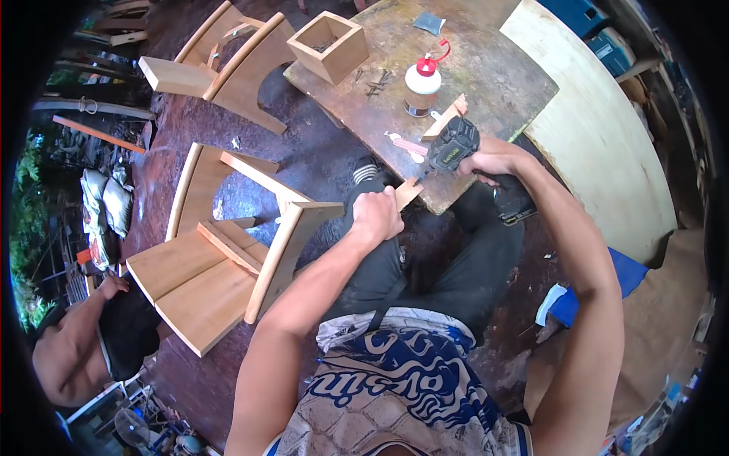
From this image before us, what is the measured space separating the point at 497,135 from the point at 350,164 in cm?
71.2

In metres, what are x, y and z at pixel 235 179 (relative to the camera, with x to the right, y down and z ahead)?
(-0.772, -0.350, 1.178)

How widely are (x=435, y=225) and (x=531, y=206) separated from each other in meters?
0.701

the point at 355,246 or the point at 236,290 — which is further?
the point at 236,290

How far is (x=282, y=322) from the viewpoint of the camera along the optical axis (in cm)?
31.6

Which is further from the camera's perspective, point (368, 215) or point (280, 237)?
point (280, 237)

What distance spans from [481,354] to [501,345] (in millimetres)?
132

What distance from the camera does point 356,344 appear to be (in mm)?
406

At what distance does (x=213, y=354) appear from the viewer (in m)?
1.484

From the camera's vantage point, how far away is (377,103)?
0.506m

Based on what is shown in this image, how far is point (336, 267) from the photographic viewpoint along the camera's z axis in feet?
1.177

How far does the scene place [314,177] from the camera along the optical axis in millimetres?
1096

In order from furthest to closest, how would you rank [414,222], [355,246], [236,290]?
[414,222], [236,290], [355,246]

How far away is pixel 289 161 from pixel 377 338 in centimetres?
99.7

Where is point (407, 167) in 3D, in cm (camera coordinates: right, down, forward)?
(9.5, -16.7, 52.3)

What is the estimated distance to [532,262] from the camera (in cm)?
101.1

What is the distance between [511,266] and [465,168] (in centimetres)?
32.4

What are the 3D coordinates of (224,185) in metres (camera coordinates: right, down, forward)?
(-0.862, -0.323, 1.197)

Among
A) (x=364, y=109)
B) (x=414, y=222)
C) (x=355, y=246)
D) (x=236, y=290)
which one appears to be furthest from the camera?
(x=414, y=222)

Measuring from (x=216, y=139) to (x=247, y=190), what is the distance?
48.8cm

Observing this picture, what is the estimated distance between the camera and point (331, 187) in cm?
109.2

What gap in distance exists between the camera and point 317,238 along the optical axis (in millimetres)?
1113
